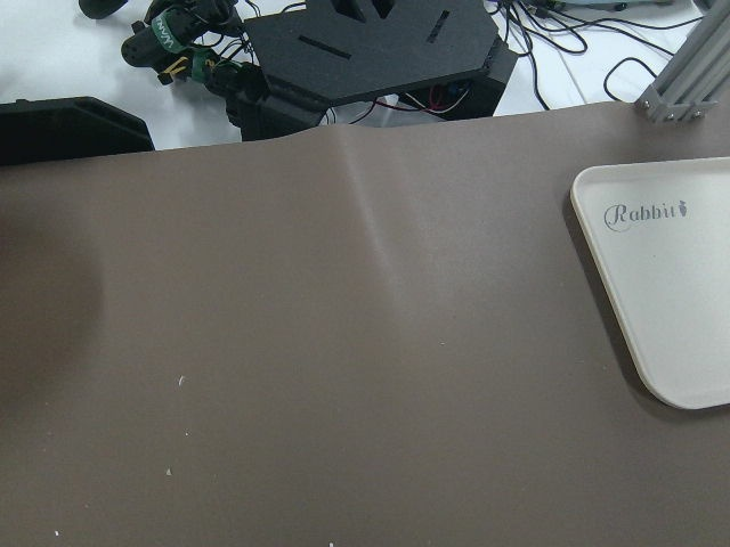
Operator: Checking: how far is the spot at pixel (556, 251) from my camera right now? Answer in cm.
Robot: 45.0 cm
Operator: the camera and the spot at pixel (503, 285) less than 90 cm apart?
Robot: Yes
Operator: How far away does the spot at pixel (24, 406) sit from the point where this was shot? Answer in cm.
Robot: 34.9 cm
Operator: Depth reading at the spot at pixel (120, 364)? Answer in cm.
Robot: 36.8 cm
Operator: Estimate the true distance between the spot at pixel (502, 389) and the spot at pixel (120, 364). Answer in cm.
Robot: 27.3 cm
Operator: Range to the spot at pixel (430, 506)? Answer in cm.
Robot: 35.0 cm
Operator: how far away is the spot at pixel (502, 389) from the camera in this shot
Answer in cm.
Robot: 39.1 cm
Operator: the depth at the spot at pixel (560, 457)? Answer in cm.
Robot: 37.4 cm
